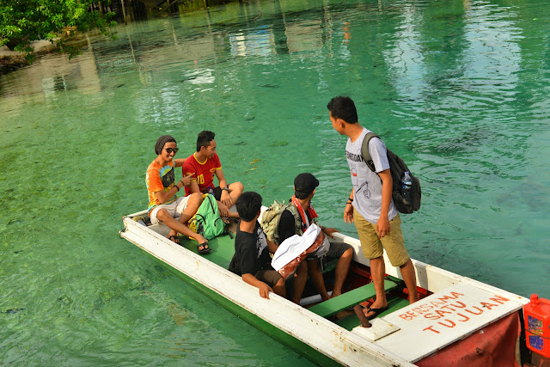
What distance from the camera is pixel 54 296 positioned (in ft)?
20.5

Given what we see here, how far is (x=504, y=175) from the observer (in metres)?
7.63

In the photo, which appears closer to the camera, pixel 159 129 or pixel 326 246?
pixel 326 246

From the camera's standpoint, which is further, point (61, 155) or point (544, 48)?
point (544, 48)

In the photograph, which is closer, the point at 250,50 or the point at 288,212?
the point at 288,212

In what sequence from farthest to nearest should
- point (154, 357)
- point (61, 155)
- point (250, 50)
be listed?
point (250, 50)
point (61, 155)
point (154, 357)

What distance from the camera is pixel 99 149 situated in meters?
11.6

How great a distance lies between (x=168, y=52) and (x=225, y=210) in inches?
666

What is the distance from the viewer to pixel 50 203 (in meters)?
9.00

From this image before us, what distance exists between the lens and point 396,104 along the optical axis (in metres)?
11.5

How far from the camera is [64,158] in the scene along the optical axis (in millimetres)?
11273

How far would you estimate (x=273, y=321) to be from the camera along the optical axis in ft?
14.7

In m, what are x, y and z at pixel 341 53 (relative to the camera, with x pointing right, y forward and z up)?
(2.05, 16.78, 4.00)

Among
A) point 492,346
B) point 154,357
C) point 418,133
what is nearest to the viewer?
point 492,346

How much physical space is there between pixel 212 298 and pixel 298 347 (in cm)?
142

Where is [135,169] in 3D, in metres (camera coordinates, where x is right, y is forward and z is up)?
(-2.57, 10.02, 0.25)

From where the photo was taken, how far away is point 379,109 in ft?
37.2

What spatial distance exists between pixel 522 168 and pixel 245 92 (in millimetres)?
8114

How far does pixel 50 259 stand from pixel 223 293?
126 inches

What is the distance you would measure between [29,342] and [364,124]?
725cm

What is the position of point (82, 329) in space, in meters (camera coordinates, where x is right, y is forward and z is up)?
(-1.97, 5.58, -1.50)

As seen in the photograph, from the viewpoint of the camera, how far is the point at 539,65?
1246 cm

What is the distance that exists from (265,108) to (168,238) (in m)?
6.58
